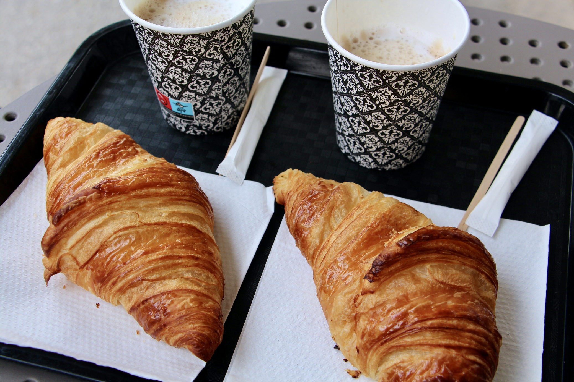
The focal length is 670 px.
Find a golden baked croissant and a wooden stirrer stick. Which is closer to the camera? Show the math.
Golden baked croissant: pixel (133, 233), depth ≈ 35.6 cm
Wooden stirrer stick: pixel (493, 169), depth ≈ 41.3 cm
Depths: 35.6 < 41.3
Answer: golden baked croissant
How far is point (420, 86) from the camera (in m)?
0.370
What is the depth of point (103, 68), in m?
0.483
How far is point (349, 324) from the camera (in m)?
0.342
